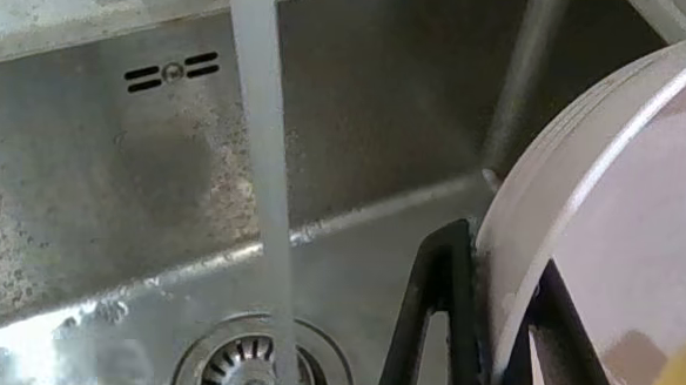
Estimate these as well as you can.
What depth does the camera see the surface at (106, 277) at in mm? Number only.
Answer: 514
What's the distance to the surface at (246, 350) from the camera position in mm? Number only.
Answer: 511
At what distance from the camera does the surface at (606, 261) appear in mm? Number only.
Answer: 173
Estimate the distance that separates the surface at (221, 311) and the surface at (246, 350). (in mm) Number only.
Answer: 33
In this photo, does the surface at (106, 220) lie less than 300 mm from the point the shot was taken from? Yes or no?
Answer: no
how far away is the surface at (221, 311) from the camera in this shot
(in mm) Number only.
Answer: 525
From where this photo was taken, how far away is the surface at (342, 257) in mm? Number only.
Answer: 555
